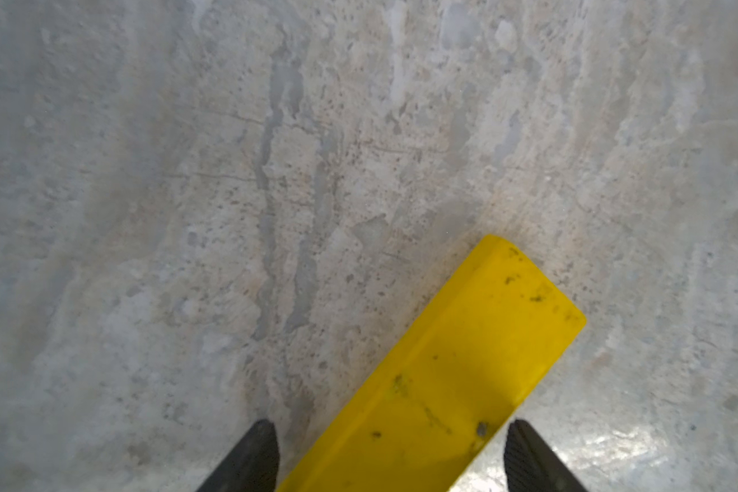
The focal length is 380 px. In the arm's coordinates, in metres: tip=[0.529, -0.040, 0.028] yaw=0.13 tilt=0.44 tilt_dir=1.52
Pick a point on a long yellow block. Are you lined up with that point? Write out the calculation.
Long yellow block: at (451, 380)
Where the gripper would land: (395, 434)
Gap right in the image ≈ 0.012 m
Gap up in the image ≈ 0.016 m
Image right, in the arm's axes = (cos(yaw), sin(yaw)) = (cos(0.13), sin(0.13)) = (0.992, 0.130)
Image up, in the arm's axes = (-sin(yaw), cos(yaw)) = (-0.130, 0.992)
Move = gap right × image right + gap up × image up = 0.012 × (0.992, 0.130) + 0.016 × (-0.130, 0.992) = (0.010, 0.017) m
Target = tip + move = (0.529, -0.040) + (0.010, 0.017) = (0.539, -0.023) m
Length of the move = √(0.010² + 0.017²) = 0.01972 m
Lined up (within 0.02 m)? 0.01972 < 0.02, so yes
